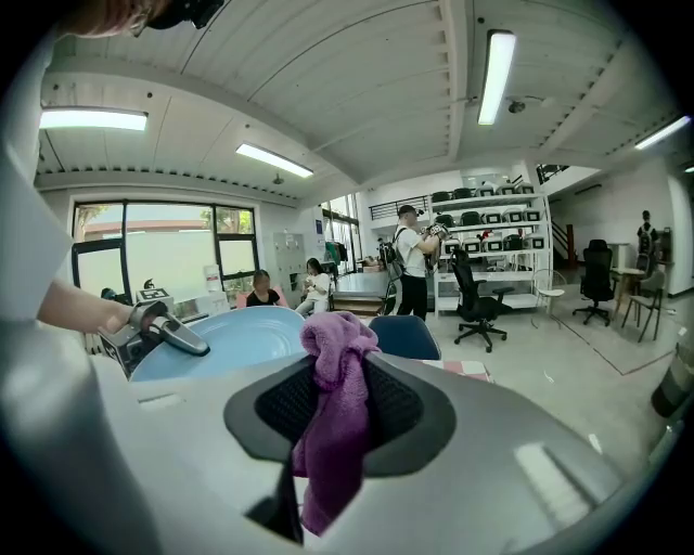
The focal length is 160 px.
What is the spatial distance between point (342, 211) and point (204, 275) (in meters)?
5.314

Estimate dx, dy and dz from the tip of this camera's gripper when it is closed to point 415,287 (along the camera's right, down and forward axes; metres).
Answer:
(0.786, 0.106, 1.544)

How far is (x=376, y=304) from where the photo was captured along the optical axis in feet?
10.895

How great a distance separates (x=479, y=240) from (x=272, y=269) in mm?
4033

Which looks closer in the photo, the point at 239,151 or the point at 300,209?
the point at 239,151

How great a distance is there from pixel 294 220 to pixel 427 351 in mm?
4602

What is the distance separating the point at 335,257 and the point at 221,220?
353.1cm

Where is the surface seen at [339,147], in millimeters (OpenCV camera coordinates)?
(-37, -2057, 2326)

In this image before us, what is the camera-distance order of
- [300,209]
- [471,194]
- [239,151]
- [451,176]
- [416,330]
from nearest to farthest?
[416,330] < [239,151] < [471,194] < [300,209] < [451,176]

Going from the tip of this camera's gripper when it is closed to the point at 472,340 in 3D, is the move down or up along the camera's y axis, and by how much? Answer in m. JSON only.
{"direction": "down", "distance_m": 0.796}

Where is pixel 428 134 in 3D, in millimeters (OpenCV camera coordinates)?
(1385, -2207, 1988)

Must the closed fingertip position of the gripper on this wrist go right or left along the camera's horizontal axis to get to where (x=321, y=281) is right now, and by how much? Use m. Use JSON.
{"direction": "left", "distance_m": 0.327}

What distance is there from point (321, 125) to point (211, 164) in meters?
1.897

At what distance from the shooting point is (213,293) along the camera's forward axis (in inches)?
94.00

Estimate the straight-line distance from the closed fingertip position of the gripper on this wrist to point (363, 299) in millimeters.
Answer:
3462

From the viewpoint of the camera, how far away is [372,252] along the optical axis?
736.7 centimetres

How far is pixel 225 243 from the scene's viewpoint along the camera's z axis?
3.079m

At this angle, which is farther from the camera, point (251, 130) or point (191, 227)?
point (191, 227)

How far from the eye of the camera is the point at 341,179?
3.562m

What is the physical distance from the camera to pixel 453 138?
1767 mm

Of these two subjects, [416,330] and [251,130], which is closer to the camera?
[416,330]

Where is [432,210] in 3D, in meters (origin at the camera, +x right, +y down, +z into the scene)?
(1.440, -0.995, 2.354)

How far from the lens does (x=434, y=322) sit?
238.5cm

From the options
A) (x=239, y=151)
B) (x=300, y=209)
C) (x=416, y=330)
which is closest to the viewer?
(x=416, y=330)

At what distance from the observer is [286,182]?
3.375 m

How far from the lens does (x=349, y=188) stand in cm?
362.2

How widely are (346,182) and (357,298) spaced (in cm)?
271.8
